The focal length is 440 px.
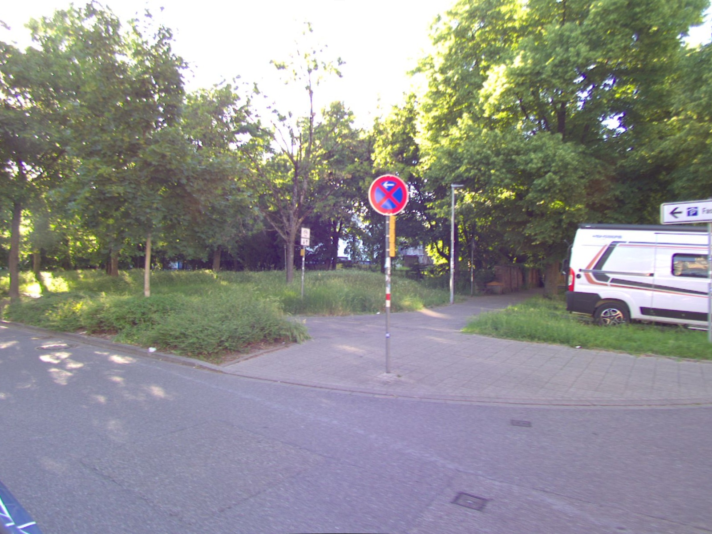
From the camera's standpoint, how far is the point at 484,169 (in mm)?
16812

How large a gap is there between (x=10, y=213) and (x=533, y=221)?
66.9ft

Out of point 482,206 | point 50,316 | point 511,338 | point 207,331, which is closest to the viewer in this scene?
point 207,331

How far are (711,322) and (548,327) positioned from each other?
3.53m

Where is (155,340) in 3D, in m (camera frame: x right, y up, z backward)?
(-3.85, -1.38, -8.44)

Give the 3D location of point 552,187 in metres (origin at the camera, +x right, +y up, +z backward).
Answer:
(6.72, 2.64, -15.41)

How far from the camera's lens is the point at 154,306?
9.96 m

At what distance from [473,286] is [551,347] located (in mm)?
18446

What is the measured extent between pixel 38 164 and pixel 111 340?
34.0 feet

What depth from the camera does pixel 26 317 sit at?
41.5 ft

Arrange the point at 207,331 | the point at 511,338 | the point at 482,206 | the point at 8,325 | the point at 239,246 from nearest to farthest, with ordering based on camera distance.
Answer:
the point at 207,331 → the point at 511,338 → the point at 8,325 → the point at 482,206 → the point at 239,246

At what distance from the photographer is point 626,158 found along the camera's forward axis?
707 inches

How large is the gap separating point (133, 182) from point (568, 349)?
9.70 meters

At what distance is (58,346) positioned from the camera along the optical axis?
9212 millimetres

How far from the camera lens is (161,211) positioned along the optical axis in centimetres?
1055

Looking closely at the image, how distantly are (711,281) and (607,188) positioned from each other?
8.24 m

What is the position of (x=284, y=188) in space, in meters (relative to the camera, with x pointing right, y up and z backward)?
(-5.05, 5.38, -31.19)

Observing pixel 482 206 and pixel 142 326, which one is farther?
pixel 482 206

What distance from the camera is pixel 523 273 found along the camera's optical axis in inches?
1448

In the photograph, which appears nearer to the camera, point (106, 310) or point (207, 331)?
point (207, 331)

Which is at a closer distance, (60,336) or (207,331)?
(207,331)

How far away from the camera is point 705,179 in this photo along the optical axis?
14250 millimetres

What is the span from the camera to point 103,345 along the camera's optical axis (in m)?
9.11
